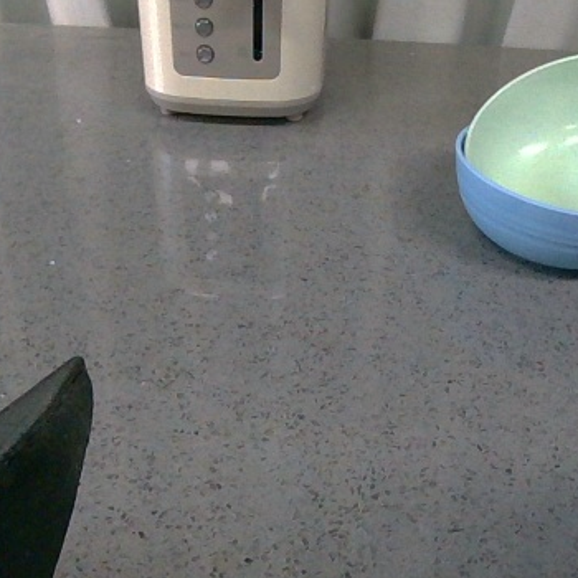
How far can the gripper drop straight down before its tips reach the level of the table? 148 mm
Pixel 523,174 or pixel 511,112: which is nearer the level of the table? Pixel 523,174
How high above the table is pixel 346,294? 0 mm
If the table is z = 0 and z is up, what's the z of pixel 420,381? 0 mm
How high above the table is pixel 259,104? 26 mm
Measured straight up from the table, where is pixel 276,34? 84 mm
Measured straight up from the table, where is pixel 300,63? 59 mm
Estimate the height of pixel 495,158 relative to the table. 39 mm
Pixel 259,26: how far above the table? 89 mm
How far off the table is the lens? 220 mm
